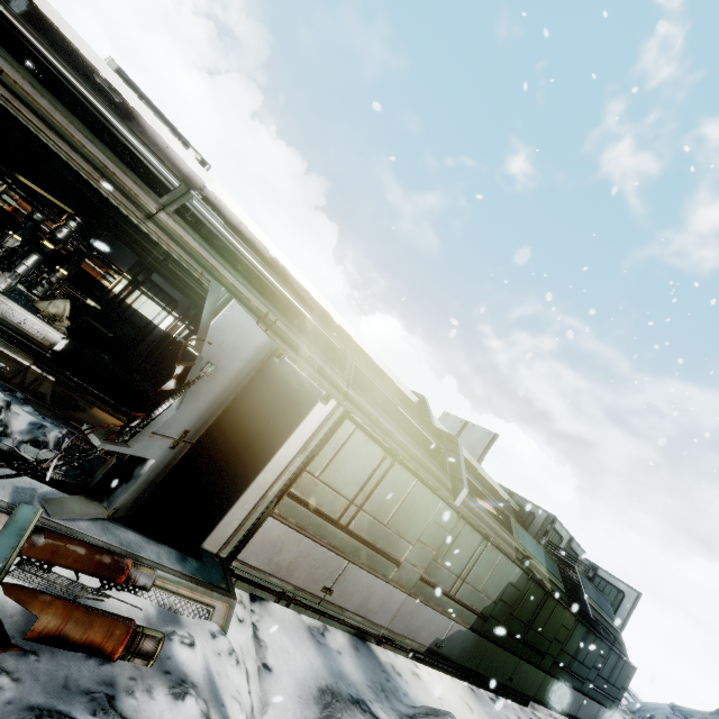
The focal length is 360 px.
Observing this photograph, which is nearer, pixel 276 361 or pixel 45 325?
pixel 276 361

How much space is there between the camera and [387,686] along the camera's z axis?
565cm

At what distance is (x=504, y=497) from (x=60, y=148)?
1451 cm

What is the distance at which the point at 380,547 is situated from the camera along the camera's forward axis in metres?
6.28

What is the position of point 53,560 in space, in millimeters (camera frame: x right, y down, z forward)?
(-2698, 1767, 3168)

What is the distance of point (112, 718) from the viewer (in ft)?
7.40

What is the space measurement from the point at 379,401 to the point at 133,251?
28.5 feet

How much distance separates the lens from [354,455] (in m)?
5.66

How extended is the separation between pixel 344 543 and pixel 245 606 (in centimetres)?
166

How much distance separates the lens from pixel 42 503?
3.45 m

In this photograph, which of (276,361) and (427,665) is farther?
(427,665)

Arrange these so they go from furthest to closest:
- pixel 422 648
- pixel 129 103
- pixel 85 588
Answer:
1. pixel 422 648
2. pixel 129 103
3. pixel 85 588

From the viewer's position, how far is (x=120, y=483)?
13.4ft

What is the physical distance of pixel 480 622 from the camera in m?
8.21

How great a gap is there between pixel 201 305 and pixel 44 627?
31.1ft

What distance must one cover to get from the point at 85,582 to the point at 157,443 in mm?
1379

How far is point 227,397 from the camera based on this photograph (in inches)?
178

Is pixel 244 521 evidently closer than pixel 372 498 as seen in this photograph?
Yes

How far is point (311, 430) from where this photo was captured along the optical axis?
5.39 m

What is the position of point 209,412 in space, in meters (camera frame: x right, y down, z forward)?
(-1.84, 0.65, 4.41)

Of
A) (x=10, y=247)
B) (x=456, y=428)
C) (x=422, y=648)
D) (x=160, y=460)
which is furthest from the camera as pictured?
(x=456, y=428)

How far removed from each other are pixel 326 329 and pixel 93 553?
166 inches

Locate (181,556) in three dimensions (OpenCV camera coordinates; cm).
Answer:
(-218, 241, 439)
